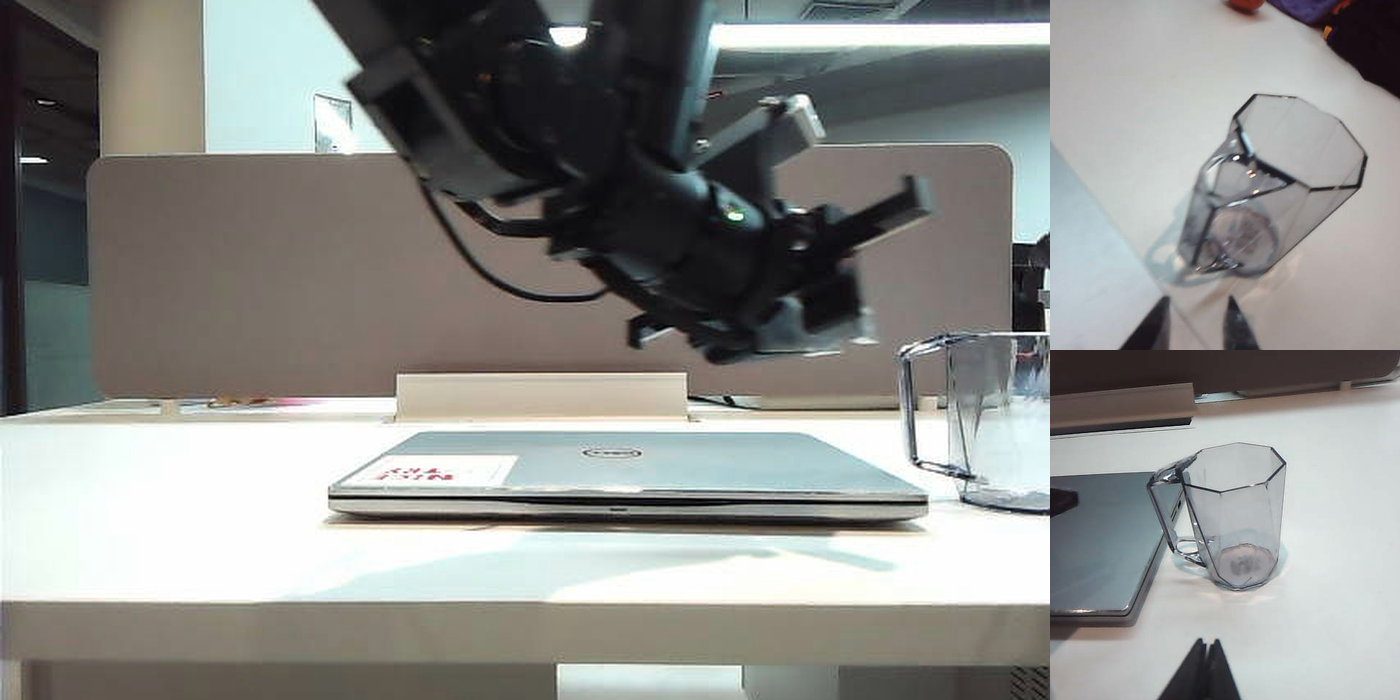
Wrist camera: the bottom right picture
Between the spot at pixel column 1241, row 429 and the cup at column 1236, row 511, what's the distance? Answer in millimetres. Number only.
392
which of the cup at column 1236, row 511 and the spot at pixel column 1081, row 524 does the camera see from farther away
spot at pixel column 1081, row 524
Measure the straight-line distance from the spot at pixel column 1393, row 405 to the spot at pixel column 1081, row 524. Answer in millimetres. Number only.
566
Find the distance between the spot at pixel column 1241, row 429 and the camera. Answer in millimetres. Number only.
586
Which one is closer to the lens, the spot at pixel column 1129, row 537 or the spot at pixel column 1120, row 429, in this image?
spot at pixel column 1129, row 537
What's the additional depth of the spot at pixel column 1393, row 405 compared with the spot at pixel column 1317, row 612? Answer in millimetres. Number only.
347
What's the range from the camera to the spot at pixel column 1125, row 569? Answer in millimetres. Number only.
293
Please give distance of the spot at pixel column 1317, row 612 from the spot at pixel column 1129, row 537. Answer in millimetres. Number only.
190
